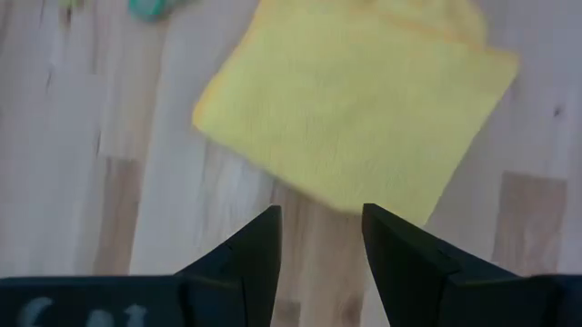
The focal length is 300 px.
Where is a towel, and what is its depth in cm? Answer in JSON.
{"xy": [354, 108], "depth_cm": 19.8}
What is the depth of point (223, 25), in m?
0.223
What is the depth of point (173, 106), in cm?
22.2
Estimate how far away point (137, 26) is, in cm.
22.5
